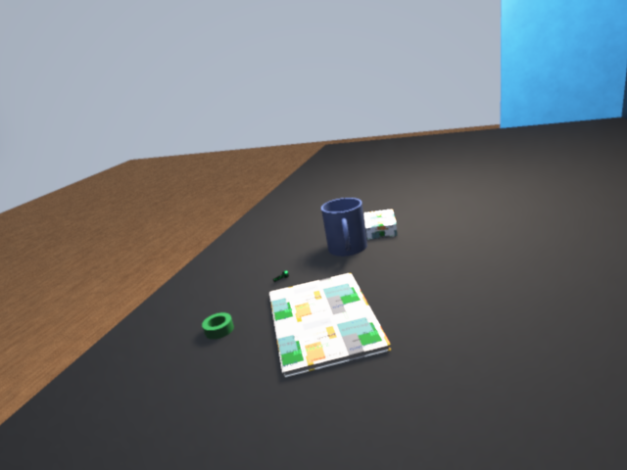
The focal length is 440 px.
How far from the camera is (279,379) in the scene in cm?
61.6

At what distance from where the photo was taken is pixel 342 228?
0.909 metres

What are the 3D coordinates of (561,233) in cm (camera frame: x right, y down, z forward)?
(49.8, -0.3, 86.8)

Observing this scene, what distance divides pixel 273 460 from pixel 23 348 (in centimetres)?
212.4

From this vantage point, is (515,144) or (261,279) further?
(515,144)

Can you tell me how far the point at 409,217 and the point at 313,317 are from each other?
45.5 cm

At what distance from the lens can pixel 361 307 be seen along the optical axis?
726 millimetres

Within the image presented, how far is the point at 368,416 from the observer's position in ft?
1.735

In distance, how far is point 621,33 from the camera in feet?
5.176

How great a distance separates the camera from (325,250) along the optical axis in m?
0.979

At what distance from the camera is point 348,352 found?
629 millimetres

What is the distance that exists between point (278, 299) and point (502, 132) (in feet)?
4.275

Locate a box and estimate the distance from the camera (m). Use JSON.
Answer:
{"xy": [380, 224], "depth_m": 0.980}

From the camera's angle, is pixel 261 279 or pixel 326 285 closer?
pixel 326 285

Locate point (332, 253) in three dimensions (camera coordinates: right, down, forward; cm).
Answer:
(4.2, 4.0, 95.0)

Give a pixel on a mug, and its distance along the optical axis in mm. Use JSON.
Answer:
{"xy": [344, 226], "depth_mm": 877}

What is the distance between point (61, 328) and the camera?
2.226 meters

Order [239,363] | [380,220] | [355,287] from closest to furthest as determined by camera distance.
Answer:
1. [239,363]
2. [355,287]
3. [380,220]

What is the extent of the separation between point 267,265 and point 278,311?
21.1cm

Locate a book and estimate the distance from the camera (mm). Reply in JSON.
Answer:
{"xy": [324, 325], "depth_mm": 698}
